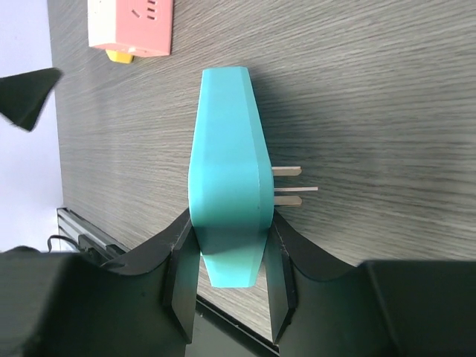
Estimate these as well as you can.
A grasp on the teal triangular block requires a jaw opening of about 3 cm.
The maximum extent of the teal triangular block is roughly 13 cm.
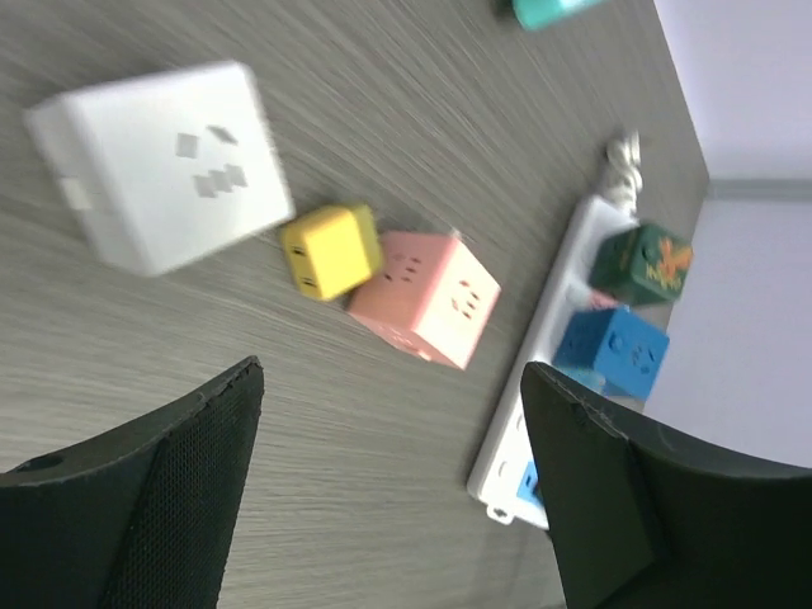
A grasp on the white cube adapter requires a jaw opening of about 8 cm.
